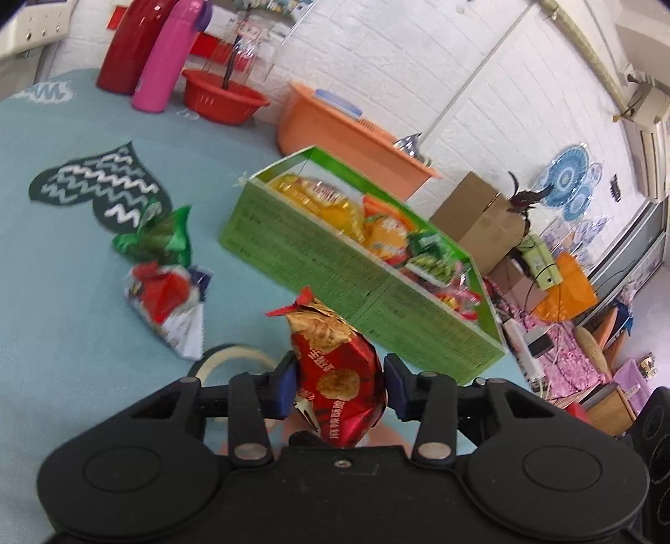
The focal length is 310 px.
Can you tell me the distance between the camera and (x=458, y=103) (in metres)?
0.69

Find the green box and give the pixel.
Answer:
(335, 268)

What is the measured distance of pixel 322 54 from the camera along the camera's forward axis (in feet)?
1.76

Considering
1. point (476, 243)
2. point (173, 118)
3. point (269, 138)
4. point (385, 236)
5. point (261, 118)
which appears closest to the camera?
point (385, 236)

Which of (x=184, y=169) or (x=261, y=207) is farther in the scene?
(x=184, y=169)

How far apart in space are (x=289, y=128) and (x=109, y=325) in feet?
1.44

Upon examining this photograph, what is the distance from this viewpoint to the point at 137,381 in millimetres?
137

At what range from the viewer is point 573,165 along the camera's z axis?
93.8 cm

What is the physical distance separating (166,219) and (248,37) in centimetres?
45.4

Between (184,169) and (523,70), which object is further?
(523,70)

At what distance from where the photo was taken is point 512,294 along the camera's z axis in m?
0.96

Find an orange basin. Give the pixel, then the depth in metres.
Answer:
[335, 134], 0.448 metres

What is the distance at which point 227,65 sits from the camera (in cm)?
44.8

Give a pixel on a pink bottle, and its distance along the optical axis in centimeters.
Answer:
(168, 55), 30.2 centimeters

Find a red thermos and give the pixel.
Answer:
[134, 46]

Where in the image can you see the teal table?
[63, 335]

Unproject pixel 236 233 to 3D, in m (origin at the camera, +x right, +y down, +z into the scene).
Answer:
(-0.087, -0.044, 0.242)

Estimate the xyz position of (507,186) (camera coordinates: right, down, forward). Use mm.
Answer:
(573, -353, 946)

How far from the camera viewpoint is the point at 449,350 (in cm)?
27.1

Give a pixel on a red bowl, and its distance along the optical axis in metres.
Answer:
[222, 101], 0.423 metres

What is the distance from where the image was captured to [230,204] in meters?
0.31

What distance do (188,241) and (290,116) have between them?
376 mm

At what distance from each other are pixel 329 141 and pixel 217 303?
35.3 centimetres
